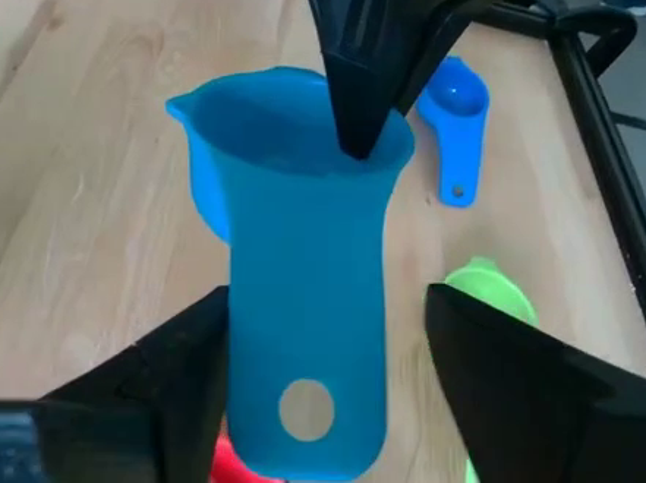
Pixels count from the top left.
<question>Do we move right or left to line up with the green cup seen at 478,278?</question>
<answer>right</answer>
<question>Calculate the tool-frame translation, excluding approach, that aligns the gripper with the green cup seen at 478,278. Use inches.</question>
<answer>right by 4.5, then down by 3.3</answer>
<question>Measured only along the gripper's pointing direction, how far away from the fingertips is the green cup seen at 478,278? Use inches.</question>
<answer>6.9</answer>
